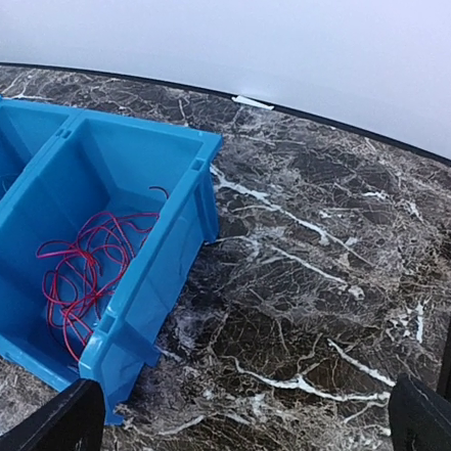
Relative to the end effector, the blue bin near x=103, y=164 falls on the left.
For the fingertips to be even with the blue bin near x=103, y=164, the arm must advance 0.29 m.
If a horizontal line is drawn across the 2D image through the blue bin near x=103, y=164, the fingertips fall below it.
